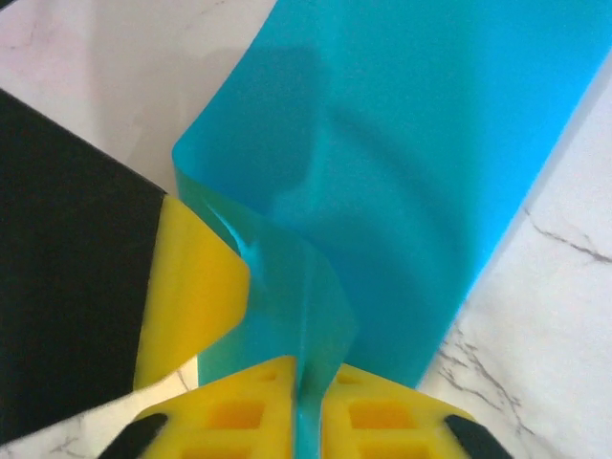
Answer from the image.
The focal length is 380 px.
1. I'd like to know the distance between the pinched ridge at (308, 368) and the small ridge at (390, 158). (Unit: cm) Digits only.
5.8
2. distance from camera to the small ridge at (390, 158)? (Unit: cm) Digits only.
10.1
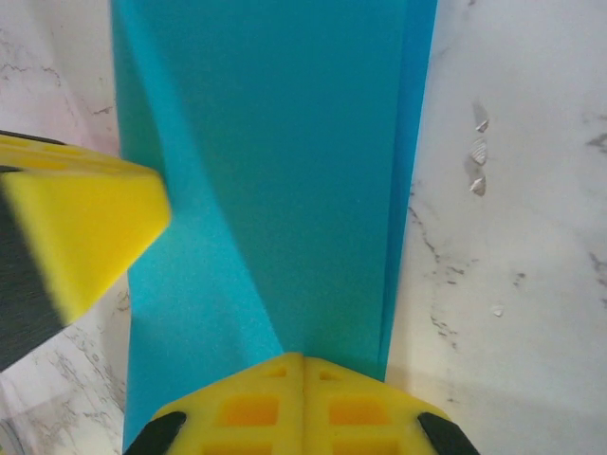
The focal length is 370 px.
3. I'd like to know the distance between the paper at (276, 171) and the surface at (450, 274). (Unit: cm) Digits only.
4.4
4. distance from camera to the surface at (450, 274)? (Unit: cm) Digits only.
6.9
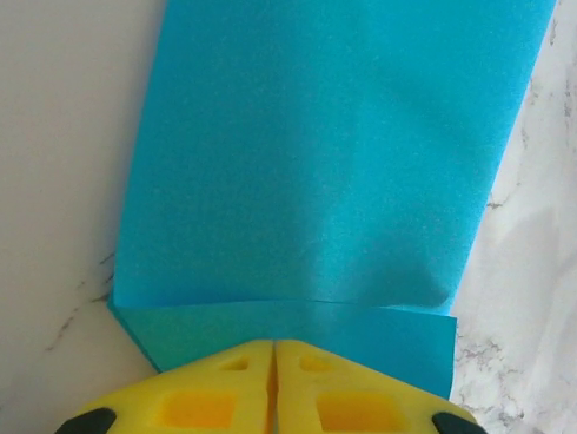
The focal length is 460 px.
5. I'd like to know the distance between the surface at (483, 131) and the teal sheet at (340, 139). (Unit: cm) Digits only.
4.9
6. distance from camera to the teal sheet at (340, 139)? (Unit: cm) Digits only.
8.8
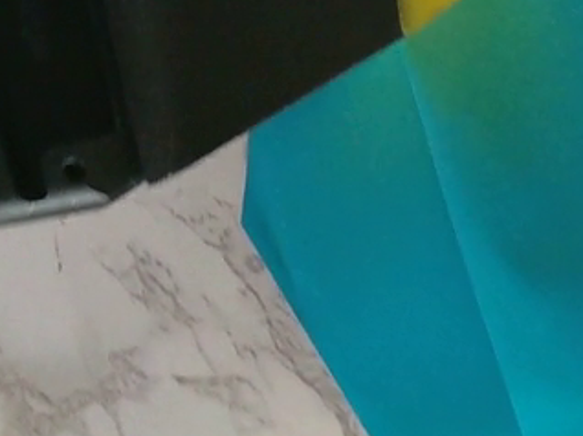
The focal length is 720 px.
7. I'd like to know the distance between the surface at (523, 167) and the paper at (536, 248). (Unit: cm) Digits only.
1.4
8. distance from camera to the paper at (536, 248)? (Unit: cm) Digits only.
11.5
